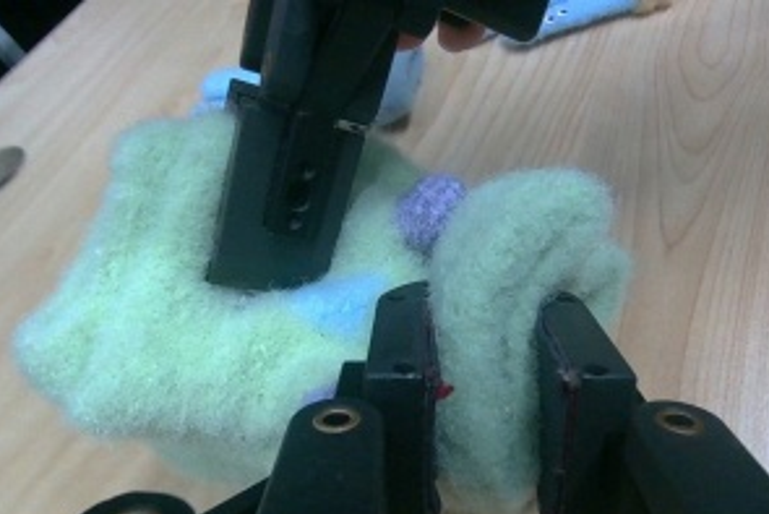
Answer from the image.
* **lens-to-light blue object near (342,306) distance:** 11.4cm
